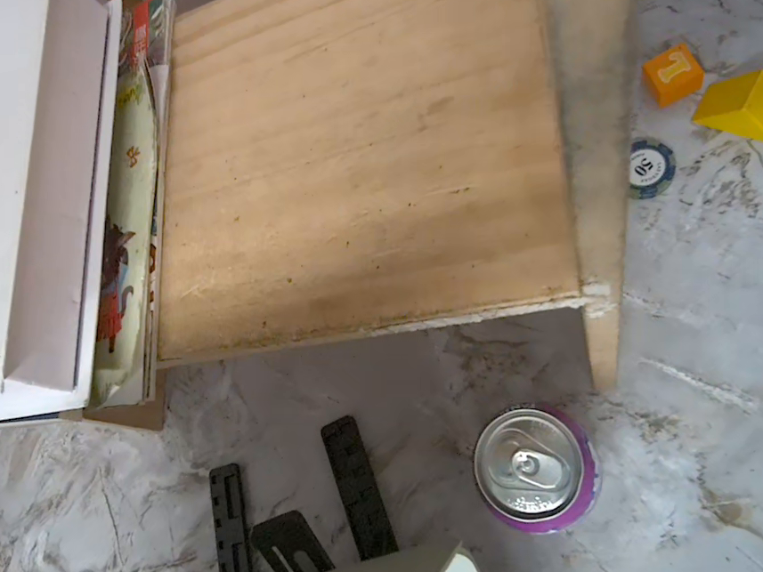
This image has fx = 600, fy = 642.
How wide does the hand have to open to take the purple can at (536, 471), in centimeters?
5.9 centimeters
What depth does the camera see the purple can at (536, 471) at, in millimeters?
309 millimeters
